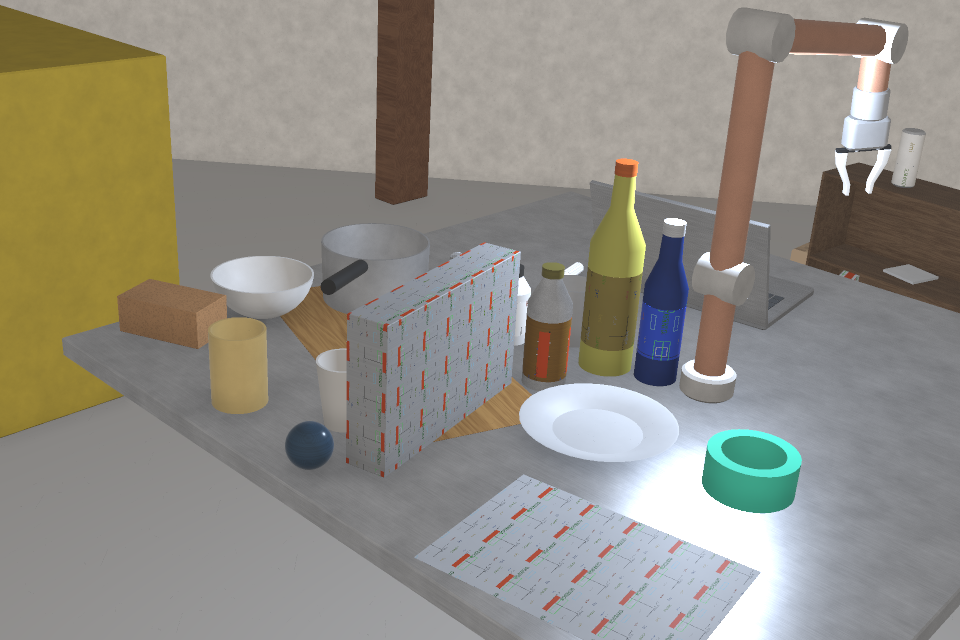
Give me the depth of the box at pixel (x=170, y=312). Roughly is fine.
Somewhere near 156cm.
What distance is the point at (x=149, y=102) from the camera at? Roughly is fine.
About 263cm from the camera.
From this vantage point, how far off is the point at (x=305, y=226)? Roughly is fine.
Depth: 410cm.
how far apart the bottle at pixel (x=663, y=311) and the box at pixel (x=170, y=312)
Roughly is fine.
That's roughly 69cm.
Depth to the bottle at pixel (x=663, y=311), please. Roughly is fine.
Its depth is about 149cm.
Please report the distance between the lens and the point at (x=718, y=580). Roughly is fine.
About 114cm from the camera.
Please report the distance between the lens and the point at (x=729, y=204). Roughly is fine.
That's 140cm.
distance camera the point at (x=758, y=185)
Roughly is fine.
Close to 467cm.
